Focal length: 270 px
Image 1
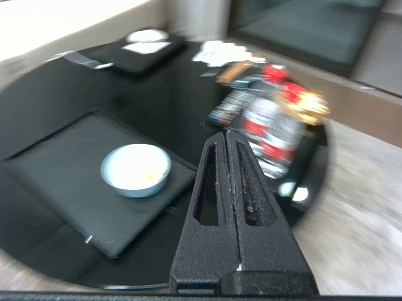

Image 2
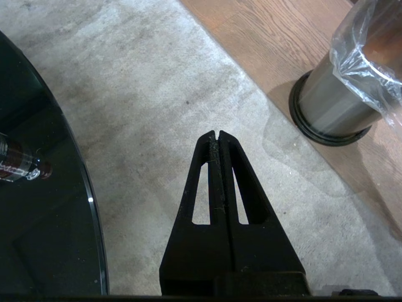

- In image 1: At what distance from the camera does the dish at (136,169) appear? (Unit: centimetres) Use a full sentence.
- From where the picture was taken, the dish at (136,169) is about 57.3 cm away.
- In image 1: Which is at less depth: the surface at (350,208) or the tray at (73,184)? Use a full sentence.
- Of the two, the surface at (350,208) and the tray at (73,184), the one nearest the camera is the tray at (73,184).
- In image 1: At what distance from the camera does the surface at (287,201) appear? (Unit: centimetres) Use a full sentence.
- Relative to the camera, the surface at (287,201) sits at a depth of 55.0 cm.
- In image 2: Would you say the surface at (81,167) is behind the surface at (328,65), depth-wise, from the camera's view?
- no
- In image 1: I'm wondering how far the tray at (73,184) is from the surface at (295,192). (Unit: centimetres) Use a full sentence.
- A straight line from the surface at (295,192) to the tray at (73,184) would be 45.9 cm long.
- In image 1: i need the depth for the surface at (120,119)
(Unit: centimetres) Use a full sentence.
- The surface at (120,119) is at a depth of 71.6 cm.
